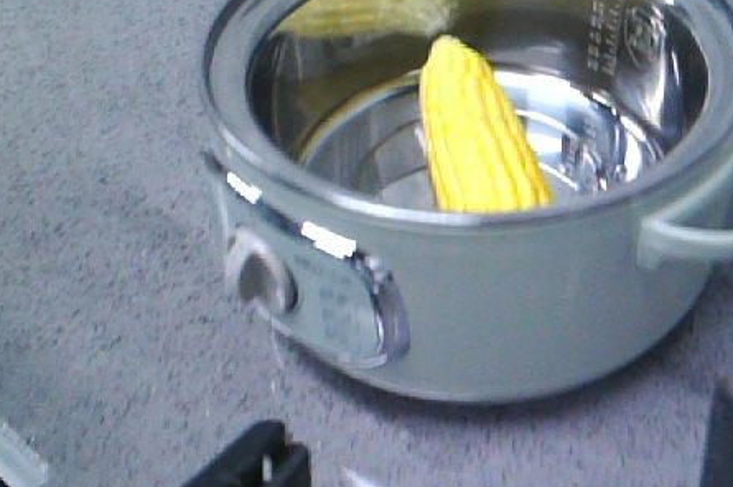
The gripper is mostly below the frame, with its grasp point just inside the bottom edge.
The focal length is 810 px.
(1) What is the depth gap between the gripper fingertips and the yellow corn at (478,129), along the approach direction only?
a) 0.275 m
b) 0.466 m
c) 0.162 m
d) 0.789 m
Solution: a
